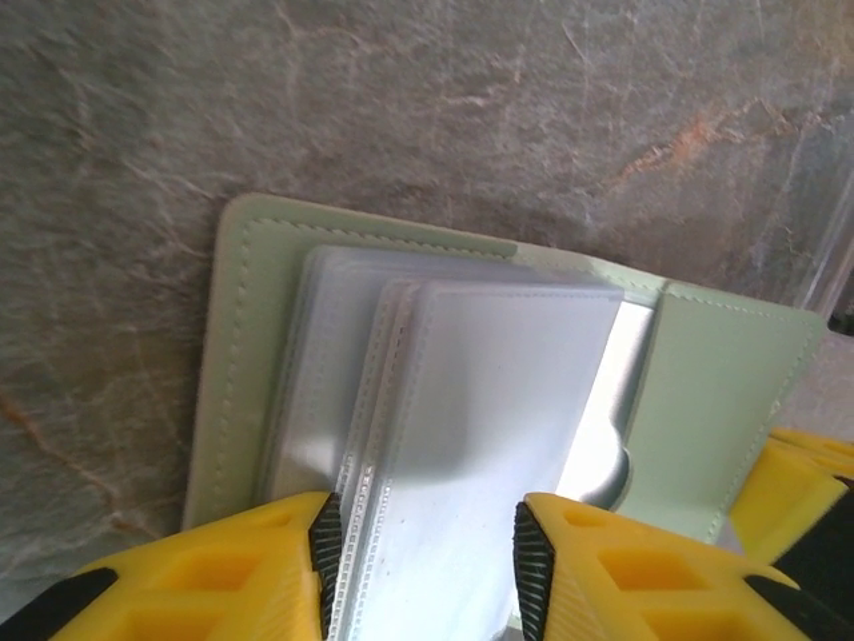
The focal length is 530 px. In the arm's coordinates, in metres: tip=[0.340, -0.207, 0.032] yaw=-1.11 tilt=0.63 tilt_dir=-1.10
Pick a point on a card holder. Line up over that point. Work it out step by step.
Card holder: pixel (247, 335)
Where the gripper would land: (411, 500)
Gap right in the image ~ -0.020 m
Gap up in the image ~ 0.036 m
Image right, in the arm's axes = (cos(yaw), sin(yaw)) = (cos(-1.11), sin(-1.11)) = (0.445, -0.896)
Image up, in the arm's axes = (-sin(yaw), cos(yaw)) = (0.896, 0.445)
Move = gap right * image right + gap up * image up = -0.020 * (0.445, -0.896) + 0.036 * (0.896, 0.445) = (0.023, 0.034) m
Goal = tip + move = (0.340, -0.207) + (0.023, 0.034) = (0.363, -0.173) m
Distance to move = sqrt(0.023**2 + 0.034**2) = 0.041 m
Lined up already (within 0.02 m)? 0.041 >= 0.02, so no
